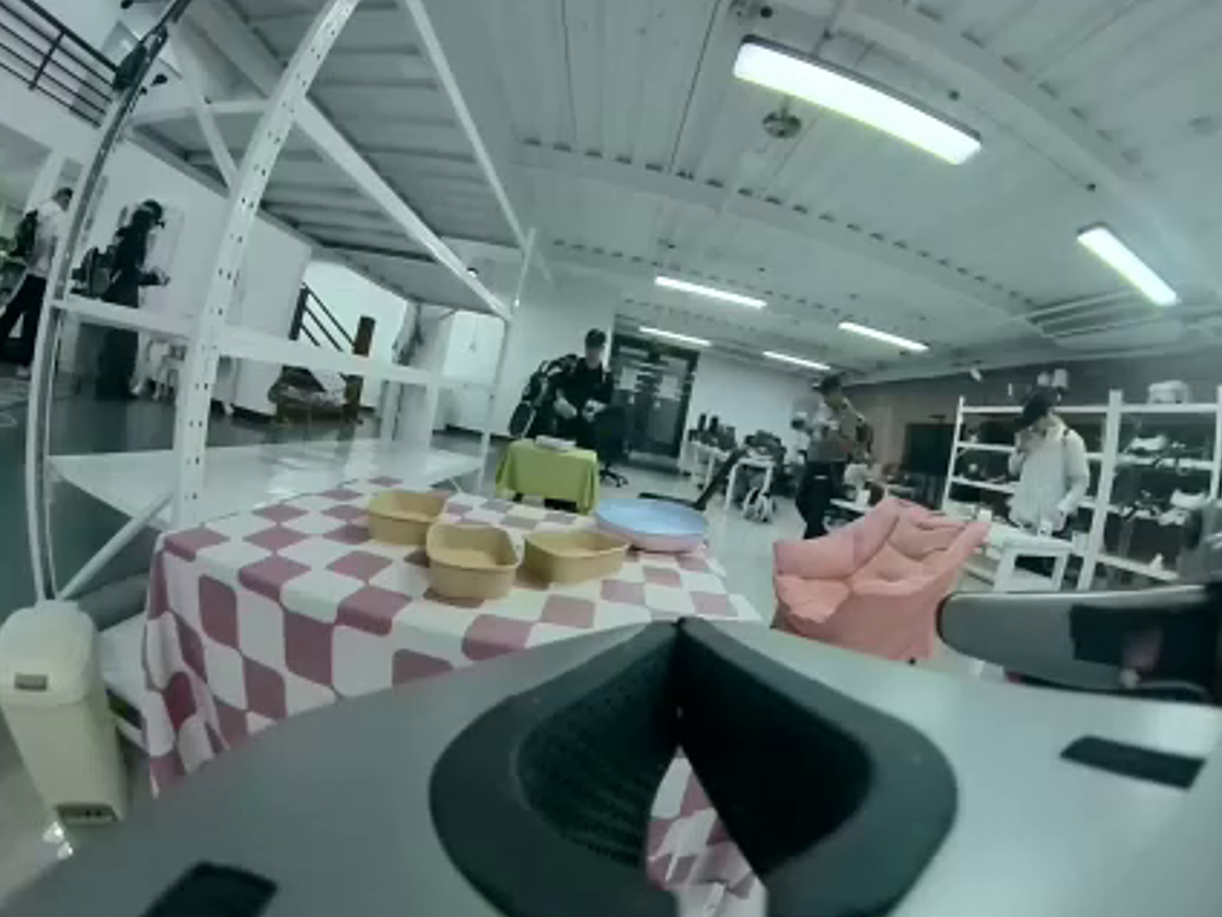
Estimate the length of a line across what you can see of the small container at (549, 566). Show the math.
Physical size ≈ 15.4 cm
Edges: (525, 559), (626, 552)
Size in pixels = sqrt((626 - 525)^2 + (559 - 552)^2) = 101 px
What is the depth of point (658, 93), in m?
2.25
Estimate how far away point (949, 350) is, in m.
5.06
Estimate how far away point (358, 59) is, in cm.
85.4
